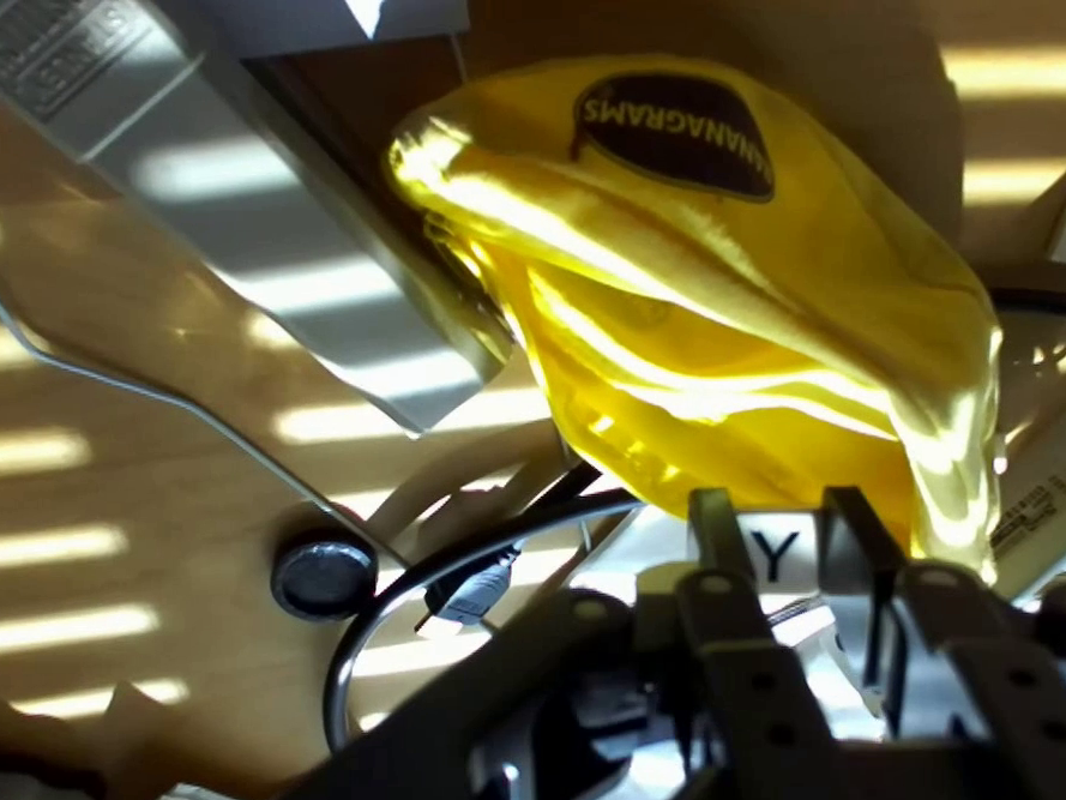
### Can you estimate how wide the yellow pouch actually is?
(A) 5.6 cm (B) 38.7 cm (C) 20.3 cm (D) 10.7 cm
(D) 10.7 cm

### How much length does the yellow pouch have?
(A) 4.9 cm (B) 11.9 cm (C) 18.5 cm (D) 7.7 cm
(C) 18.5 cm

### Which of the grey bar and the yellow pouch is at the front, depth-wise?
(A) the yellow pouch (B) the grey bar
(B) the grey bar

